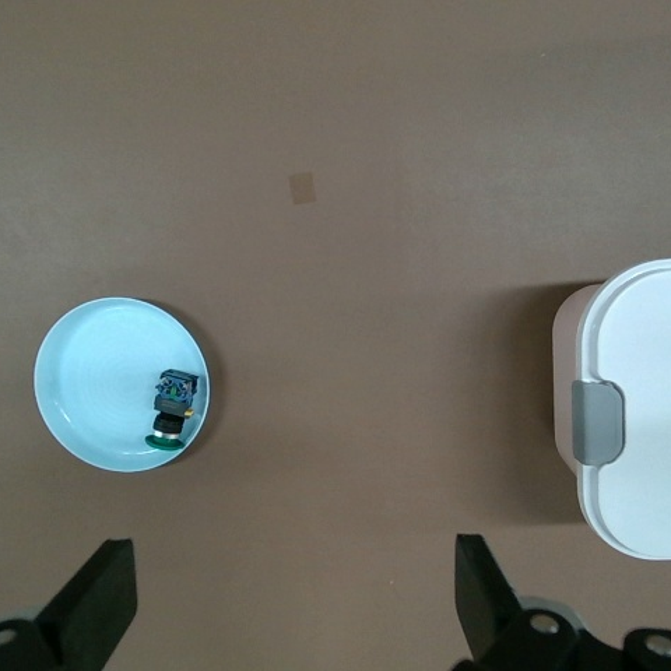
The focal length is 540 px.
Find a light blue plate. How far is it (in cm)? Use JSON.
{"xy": [102, 357], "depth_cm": 57.3}
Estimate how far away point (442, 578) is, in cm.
59.2
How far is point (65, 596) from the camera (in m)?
0.118
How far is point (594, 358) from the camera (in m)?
0.406
